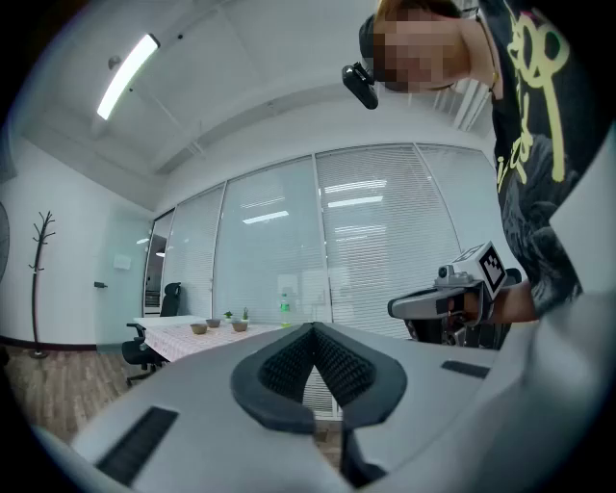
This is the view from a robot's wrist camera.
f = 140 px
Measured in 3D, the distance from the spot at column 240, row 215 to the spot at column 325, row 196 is 0.87 m.
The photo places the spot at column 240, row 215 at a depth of 1.38 m.
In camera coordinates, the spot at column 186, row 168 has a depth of 2.06 m.
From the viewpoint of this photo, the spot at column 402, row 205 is 1.03 m away.
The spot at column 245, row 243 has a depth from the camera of 1.28 m.
